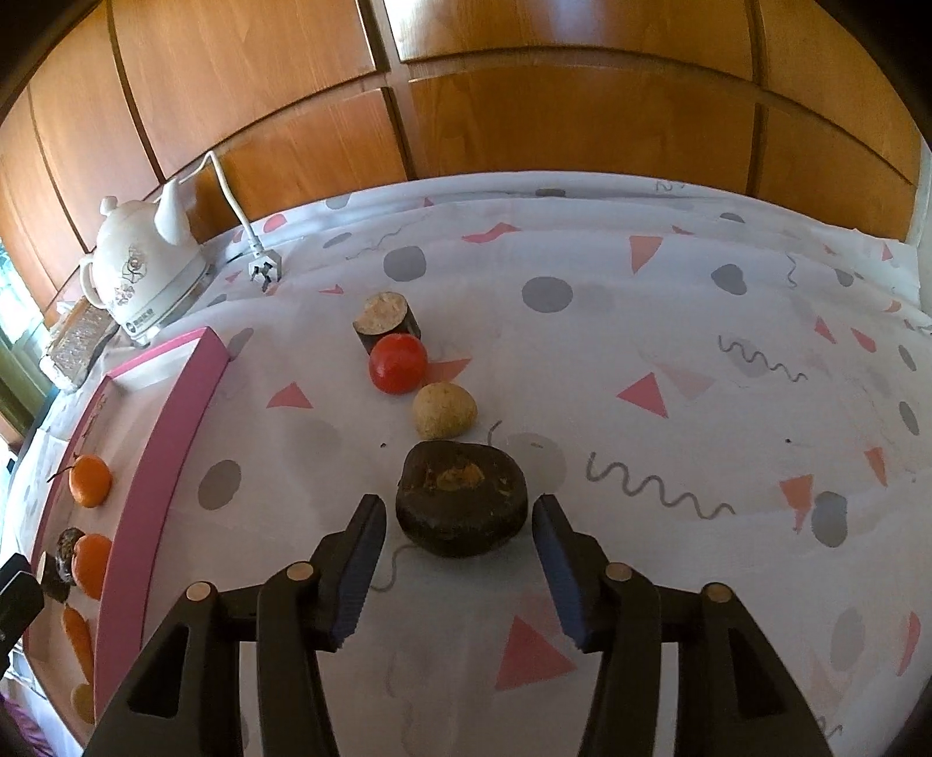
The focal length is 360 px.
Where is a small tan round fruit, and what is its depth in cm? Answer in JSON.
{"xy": [444, 408], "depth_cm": 14.6}
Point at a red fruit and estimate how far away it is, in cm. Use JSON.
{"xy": [399, 356], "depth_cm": 16.7}
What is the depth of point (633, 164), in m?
0.273
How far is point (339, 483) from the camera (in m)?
0.149
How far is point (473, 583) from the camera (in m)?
0.115
